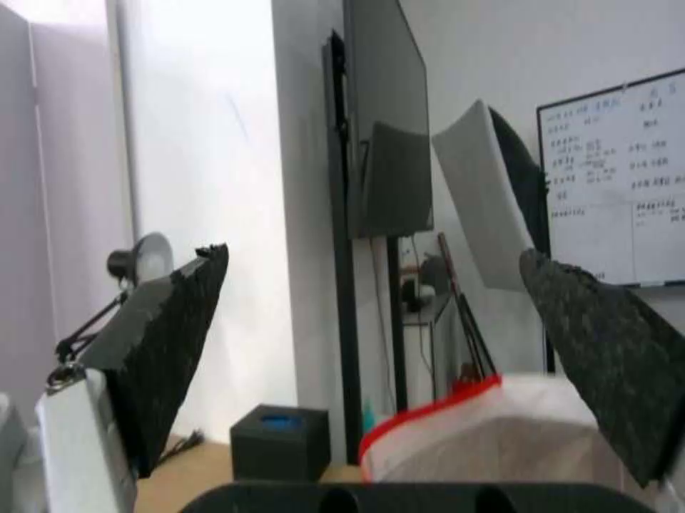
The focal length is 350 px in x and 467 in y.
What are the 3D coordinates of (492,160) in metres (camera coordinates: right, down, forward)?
(0.607, -0.293, 1.401)

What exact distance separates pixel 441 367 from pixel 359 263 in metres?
1.357

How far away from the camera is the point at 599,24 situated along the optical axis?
2.383 meters

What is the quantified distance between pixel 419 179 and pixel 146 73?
0.939 m

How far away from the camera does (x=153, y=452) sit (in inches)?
3.00

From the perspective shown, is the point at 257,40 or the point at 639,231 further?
the point at 639,231

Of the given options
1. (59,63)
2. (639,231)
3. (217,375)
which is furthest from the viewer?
(639,231)

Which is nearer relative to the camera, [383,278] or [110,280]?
[110,280]

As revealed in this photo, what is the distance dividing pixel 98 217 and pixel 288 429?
2.623 feet

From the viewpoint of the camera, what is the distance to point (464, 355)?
287.5 cm

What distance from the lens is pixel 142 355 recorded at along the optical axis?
0.074 m

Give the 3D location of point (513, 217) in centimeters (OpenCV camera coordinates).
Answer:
(70.8, -12.3, 143.5)

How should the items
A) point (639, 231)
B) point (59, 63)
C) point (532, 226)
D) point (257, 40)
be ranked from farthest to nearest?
point (639, 231)
point (532, 226)
point (59, 63)
point (257, 40)

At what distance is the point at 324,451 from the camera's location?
2.601 ft

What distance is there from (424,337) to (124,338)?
1.932 meters

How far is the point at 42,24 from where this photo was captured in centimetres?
112.3

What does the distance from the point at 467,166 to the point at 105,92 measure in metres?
1.395

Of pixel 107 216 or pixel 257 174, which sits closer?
pixel 257 174

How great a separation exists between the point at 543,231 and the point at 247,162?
1340 millimetres

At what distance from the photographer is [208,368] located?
97.0 centimetres

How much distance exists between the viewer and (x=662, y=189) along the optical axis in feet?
6.968

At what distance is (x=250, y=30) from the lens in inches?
32.76

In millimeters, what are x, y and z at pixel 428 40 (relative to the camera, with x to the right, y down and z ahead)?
(718, -1352, 2879)
